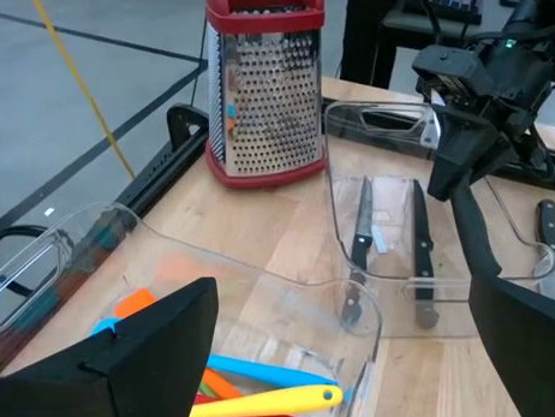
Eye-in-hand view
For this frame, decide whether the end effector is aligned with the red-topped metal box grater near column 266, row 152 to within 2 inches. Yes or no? No
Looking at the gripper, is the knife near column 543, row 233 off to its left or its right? Right
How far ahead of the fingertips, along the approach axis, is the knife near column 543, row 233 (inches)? Approximately 12.5 inches
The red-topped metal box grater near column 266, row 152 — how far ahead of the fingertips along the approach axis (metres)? Approximately 0.369 metres
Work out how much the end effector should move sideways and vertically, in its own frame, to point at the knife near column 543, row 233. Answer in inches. Right: 10.4 inches; down: 4.4 inches
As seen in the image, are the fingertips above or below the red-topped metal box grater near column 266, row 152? Below
